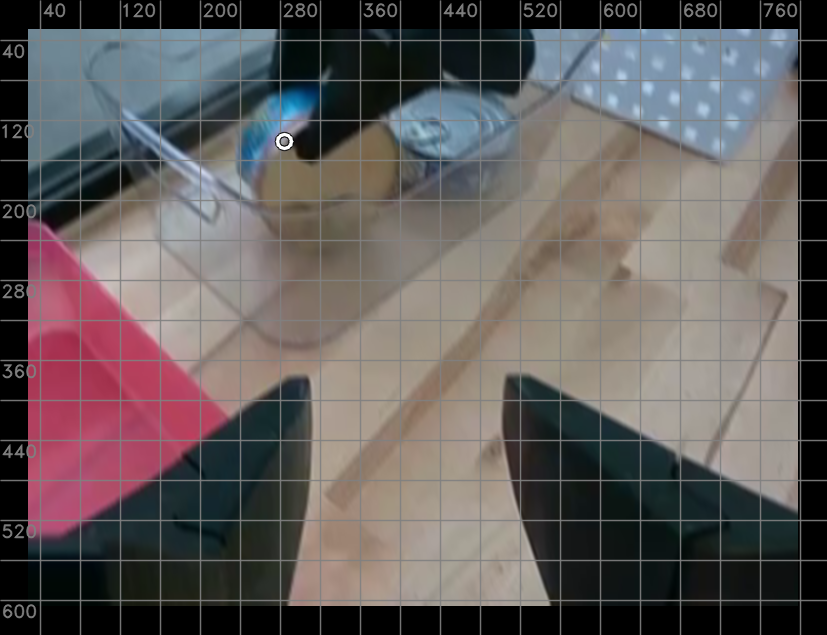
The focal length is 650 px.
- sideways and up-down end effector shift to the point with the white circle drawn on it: 4.6 centimeters left; 1.3 centimeters up
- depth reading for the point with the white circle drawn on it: 32.7 centimeters
